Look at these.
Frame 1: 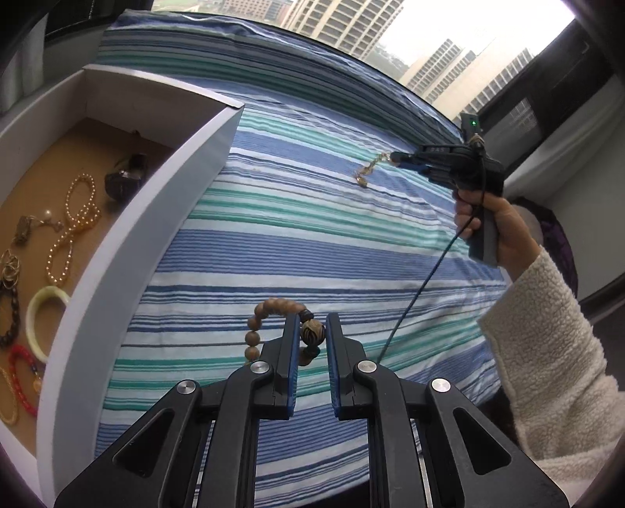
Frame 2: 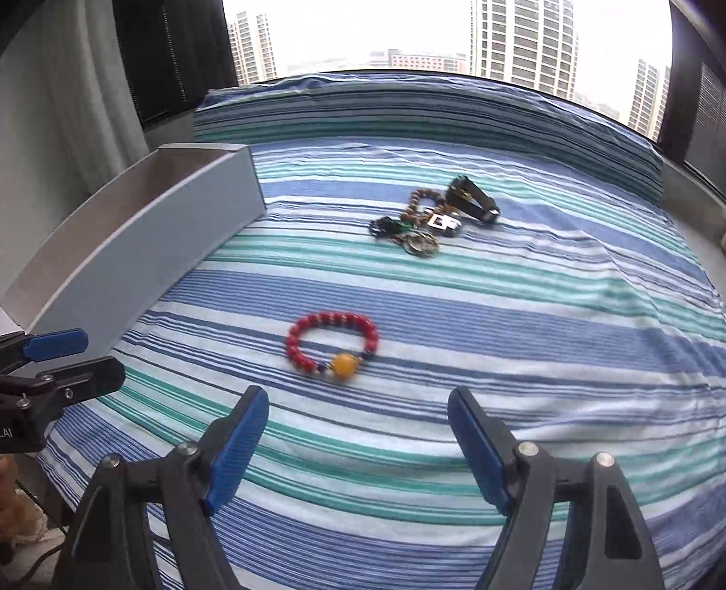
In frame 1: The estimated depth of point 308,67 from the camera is 44cm.
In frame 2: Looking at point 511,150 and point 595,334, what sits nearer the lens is point 595,334.
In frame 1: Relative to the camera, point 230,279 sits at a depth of 25cm.
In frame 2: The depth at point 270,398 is 20cm.
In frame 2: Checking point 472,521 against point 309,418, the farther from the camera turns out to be point 309,418.
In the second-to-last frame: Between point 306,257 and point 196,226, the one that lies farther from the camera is point 306,257.
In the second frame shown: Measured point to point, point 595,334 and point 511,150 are 44cm apart.
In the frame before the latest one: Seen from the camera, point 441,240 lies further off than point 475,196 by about 20cm.
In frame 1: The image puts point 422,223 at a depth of 46cm.
